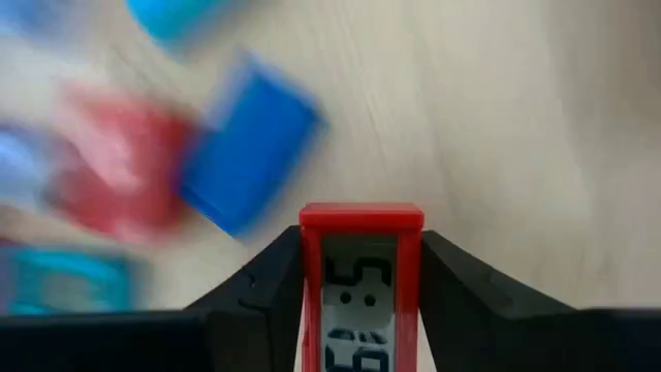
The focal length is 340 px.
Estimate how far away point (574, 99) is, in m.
0.123
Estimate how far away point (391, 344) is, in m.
0.088
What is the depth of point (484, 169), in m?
0.131
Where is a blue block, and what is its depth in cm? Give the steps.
Pixel: (246, 153)
Opposite edges: (214, 129), (286, 174)
Size in the image = sqrt((286 - 214)^2 + (174 - 129)^2) = 85 px
Real size: about 3.7 cm
Distance from the camera = focal length * real size / size in the image = 340 * 3.7 / 85 = 14.8 cm
